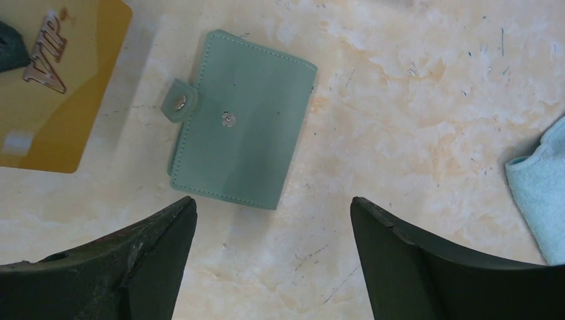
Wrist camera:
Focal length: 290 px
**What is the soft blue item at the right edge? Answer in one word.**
Cloth

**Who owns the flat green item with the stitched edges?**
Can't tell from the photo

**Can you tell how far the card holder at <243, 120> is from the camera?**
18.8 centimeters.

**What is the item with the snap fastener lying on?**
A beige speckled surface

**The orange-yellow credit card at <56, 87> — depth?**
11.9 centimeters.

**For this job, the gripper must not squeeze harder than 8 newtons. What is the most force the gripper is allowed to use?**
8 newtons

